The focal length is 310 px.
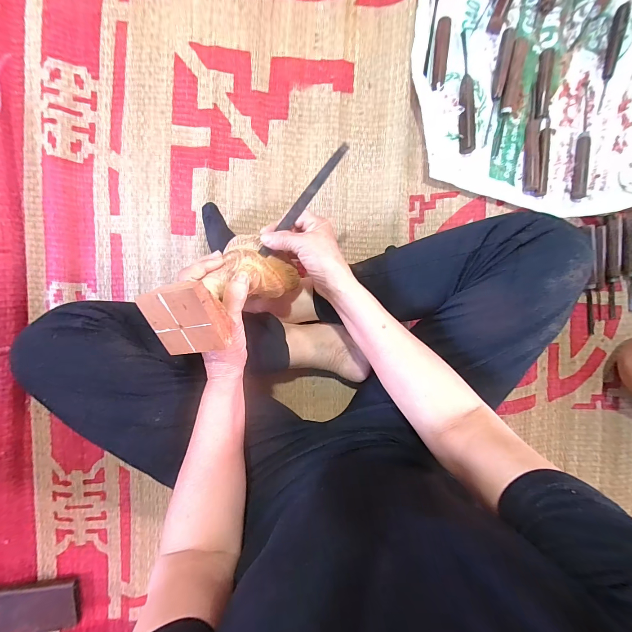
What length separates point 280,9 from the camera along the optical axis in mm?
482

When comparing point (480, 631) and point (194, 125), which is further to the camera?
point (194, 125)

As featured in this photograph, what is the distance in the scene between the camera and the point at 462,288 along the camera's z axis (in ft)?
1.181

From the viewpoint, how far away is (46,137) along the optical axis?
458mm

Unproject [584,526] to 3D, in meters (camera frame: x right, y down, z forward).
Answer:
(0.164, 0.129, 0.187)

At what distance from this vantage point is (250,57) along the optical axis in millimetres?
483

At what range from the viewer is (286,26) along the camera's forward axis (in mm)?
486

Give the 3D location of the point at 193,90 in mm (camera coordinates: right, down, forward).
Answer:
(-192, -355, 482)

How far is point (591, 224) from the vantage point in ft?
1.692

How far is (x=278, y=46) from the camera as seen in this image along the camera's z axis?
1.599ft

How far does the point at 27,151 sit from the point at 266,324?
0.464 meters

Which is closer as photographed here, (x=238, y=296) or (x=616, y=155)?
(x=238, y=296)

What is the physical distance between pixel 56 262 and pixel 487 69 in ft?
2.462

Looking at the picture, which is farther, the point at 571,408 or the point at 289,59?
the point at 571,408

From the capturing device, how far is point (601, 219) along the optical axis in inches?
20.67

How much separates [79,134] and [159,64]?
16.4 centimetres

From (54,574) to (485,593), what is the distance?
68.3cm

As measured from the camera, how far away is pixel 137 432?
33.1 centimetres

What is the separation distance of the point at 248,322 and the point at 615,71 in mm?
713

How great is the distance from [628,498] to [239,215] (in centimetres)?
85.5

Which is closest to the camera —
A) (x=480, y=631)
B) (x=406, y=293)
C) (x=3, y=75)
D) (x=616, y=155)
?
(x=480, y=631)

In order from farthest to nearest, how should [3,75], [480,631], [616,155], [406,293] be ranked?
[616,155] → [3,75] → [406,293] → [480,631]

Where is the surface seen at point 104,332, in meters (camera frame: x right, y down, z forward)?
(-0.220, 0.017, 0.319)
